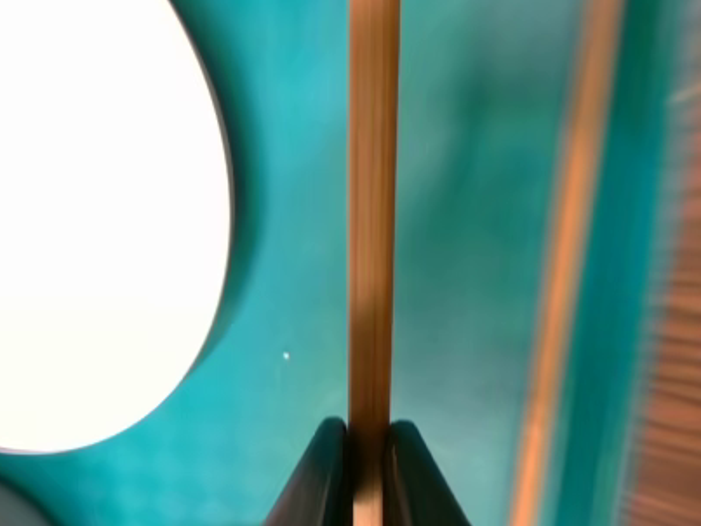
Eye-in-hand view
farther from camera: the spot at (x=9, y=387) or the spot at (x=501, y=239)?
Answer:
the spot at (x=9, y=387)
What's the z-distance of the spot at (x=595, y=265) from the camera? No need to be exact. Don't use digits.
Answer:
one hundred sixty millimetres
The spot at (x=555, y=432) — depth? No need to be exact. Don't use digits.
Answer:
one hundred seventy-seven millimetres
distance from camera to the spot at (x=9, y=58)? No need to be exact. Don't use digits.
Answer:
one hundred seventy-nine millimetres
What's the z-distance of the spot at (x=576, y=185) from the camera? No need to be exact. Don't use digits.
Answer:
one hundred fifty-six millimetres
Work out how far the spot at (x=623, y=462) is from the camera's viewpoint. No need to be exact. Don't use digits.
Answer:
one hundred seventy-six millimetres
